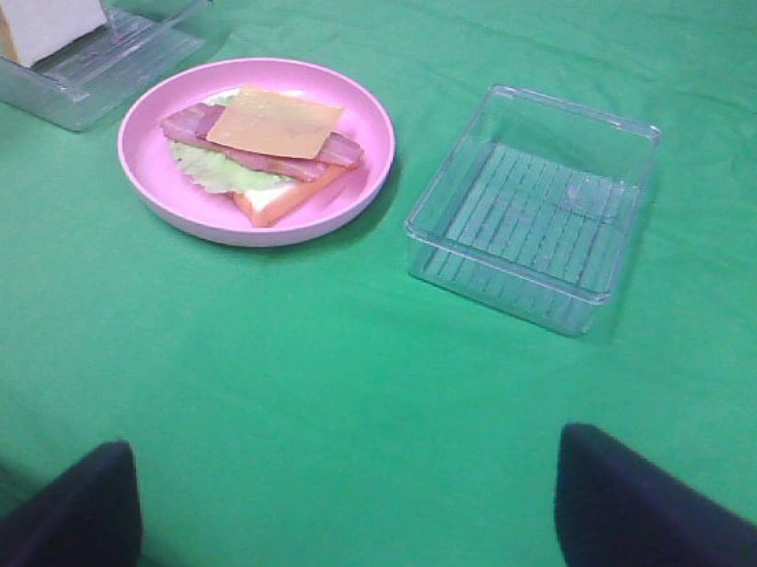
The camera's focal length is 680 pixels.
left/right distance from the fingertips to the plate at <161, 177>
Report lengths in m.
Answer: 0.123 to the left
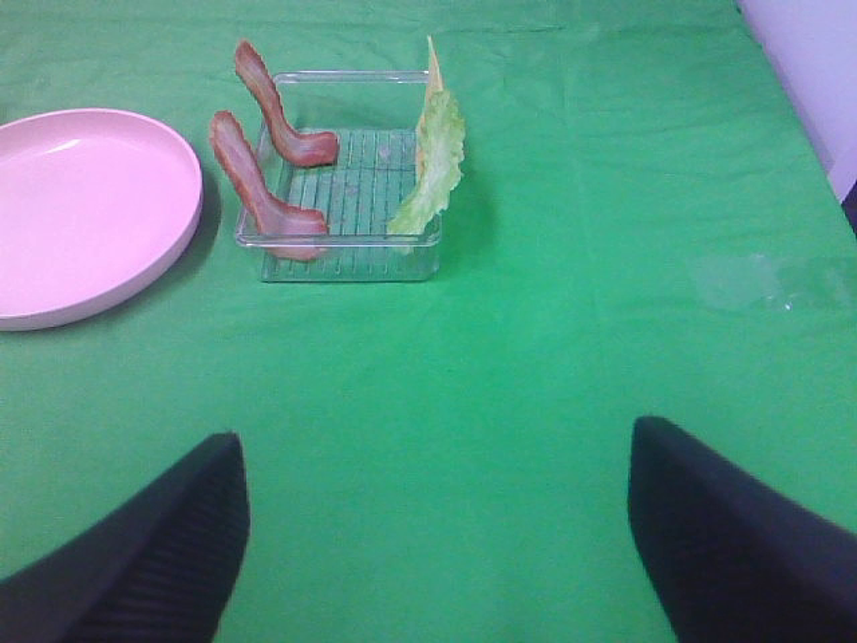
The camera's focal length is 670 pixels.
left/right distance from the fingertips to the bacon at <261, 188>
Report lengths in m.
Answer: 0.107 to the left
